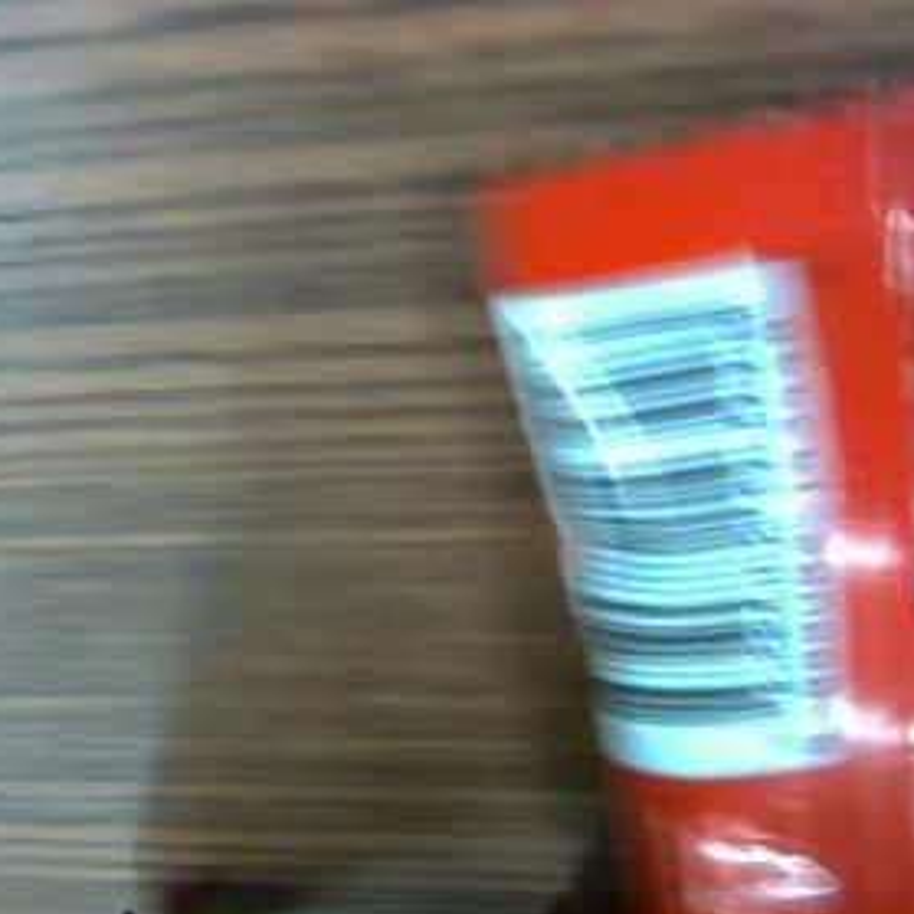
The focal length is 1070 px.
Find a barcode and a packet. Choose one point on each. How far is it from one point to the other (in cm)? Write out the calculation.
Barcode: at (663, 365), depth: about 6.6 cm
Packet: at (794, 394), depth: about 6.5 cm
Offset across the image: about 0.8 cm
Depth offset = 6.6 - 6.5 = 0.1 cm
Straight-line distance = sqrt(offset across the image^2 + depth offset^2) = sqrt(0.8^2 + 0.1^2) = 0.8 cm
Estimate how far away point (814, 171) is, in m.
0.063
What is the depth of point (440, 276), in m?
0.073
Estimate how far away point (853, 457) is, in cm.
6.5
